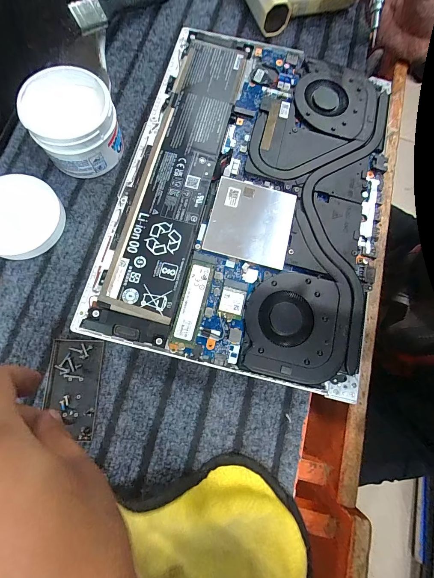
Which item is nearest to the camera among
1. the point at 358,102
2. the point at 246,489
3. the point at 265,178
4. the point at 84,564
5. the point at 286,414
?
the point at 84,564

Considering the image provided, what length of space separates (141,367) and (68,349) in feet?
0.212

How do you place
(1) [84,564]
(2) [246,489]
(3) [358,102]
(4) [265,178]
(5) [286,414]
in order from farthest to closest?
(3) [358,102]
(4) [265,178]
(5) [286,414]
(2) [246,489]
(1) [84,564]

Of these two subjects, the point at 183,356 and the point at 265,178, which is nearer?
the point at 183,356

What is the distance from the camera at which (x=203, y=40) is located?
1.010ft

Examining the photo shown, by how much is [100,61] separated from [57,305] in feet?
0.867

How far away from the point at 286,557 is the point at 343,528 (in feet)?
0.217

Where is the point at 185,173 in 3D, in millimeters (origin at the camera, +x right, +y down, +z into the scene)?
(-31, -112, 267)

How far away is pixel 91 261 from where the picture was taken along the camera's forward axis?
0.260m

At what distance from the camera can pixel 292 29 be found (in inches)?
13.70

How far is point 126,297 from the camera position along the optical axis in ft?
0.771

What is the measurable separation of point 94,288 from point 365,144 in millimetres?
307

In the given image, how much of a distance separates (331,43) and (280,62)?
0.311 feet

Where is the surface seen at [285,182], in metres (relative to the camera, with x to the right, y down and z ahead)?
(0.068, -0.105, 0.273)

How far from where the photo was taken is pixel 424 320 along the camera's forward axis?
0.982ft

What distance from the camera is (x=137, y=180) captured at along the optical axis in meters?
0.271

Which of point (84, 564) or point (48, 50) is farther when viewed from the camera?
point (48, 50)

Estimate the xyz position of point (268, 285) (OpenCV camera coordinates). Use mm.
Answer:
(46, -3, 247)

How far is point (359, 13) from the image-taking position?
0.362 metres

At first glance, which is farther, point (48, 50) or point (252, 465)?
point (48, 50)

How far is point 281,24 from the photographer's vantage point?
0.338 m

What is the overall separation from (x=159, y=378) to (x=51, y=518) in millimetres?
151

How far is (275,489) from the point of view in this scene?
22.5cm
